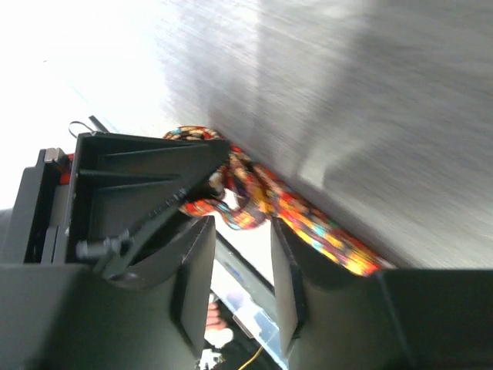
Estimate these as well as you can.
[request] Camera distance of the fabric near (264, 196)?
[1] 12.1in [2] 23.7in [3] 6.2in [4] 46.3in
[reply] 3
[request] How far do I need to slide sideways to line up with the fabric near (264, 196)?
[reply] 0.5in to the right.
